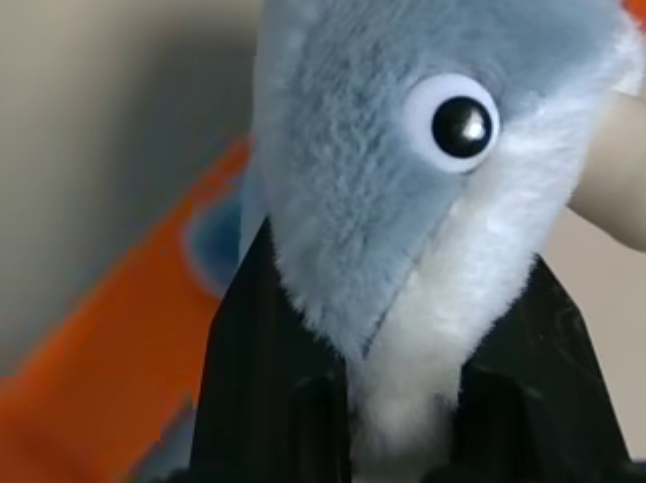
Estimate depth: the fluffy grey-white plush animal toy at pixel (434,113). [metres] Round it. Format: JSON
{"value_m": 0.08}

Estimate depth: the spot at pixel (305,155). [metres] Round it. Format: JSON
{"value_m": 0.08}

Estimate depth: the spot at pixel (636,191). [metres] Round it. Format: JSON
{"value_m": 0.08}

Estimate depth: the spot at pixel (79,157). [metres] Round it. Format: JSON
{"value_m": 0.14}

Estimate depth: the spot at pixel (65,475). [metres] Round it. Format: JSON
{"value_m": 0.13}

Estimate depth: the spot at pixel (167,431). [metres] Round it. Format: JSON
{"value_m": 0.14}

